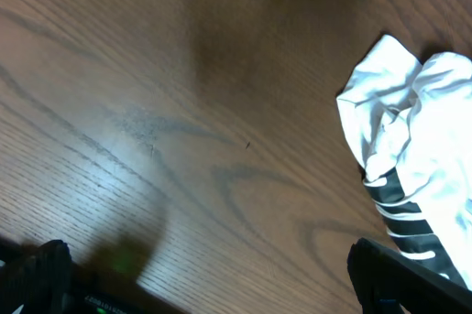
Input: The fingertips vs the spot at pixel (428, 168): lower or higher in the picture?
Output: lower
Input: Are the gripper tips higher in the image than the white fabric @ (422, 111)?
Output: no
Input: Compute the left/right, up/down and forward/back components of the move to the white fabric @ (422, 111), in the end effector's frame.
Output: right 8.3 inches, down 0.9 inches, forward 8.3 inches
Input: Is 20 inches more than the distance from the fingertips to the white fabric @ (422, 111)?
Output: yes
